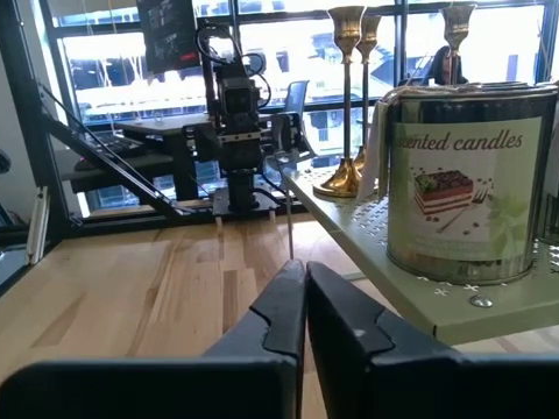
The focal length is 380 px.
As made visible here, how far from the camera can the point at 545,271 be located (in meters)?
0.20

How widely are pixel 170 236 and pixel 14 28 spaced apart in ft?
1.43

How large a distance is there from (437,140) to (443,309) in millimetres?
78

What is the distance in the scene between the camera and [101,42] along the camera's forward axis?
3.13 meters

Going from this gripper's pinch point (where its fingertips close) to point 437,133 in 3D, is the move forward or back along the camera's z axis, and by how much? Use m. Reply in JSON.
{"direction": "forward", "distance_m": 0.066}

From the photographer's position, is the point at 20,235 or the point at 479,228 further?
the point at 20,235

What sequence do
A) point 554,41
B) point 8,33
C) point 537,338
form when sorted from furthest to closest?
point 554,41 > point 8,33 > point 537,338

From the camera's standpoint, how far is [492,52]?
3599 millimetres

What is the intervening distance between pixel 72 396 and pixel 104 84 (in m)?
3.71

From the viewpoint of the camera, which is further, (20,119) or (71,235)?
(71,235)

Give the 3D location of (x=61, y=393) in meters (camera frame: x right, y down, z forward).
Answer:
(-0.020, 0.017, 0.034)

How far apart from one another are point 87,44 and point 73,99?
0.47m

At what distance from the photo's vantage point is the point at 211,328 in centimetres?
42.6

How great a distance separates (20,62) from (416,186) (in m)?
0.72

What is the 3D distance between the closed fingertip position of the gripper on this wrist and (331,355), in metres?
0.03

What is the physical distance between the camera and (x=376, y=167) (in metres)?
0.21

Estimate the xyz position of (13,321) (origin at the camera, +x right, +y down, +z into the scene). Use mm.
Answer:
(-334, 141, 463)

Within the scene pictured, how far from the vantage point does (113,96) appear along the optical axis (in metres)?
3.29

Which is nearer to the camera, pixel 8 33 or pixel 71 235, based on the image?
pixel 8 33

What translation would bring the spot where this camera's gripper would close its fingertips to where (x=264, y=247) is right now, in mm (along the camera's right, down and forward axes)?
(-33, 45, 520)

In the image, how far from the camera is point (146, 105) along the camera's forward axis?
11.006 ft

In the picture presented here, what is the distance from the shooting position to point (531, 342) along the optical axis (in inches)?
14.57

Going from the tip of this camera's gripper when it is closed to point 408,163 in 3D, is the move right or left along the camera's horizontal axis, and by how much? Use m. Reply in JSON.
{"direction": "right", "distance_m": 0.055}

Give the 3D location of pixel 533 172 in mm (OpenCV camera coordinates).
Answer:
(118, -17, 175)

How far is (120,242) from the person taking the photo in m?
0.69

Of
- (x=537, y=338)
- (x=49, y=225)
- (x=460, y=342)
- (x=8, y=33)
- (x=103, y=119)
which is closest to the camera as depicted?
(x=460, y=342)

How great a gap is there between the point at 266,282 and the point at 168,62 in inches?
48.12
